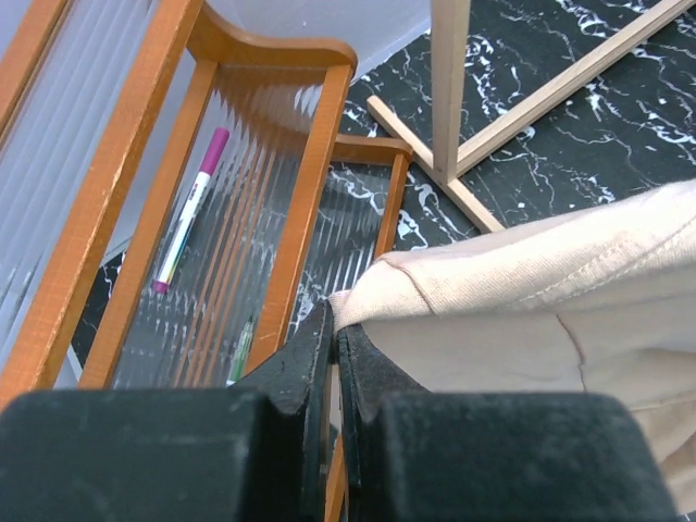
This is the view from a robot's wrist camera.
Input: Need depth of pixel (325, 342) from the camera. In inches, please. Digits only.
Output: 4
Input: Along the viewing direction, how far away is pixel (574, 20)? In inches, please. Digits only.
Output: 20
Input: Which is closer to the camera if you compare pixel (404, 419) and pixel (641, 144)?
Output: pixel (404, 419)
Input: depth from camera for pixel (298, 346)
In inches, please. Digits only.
Output: 4
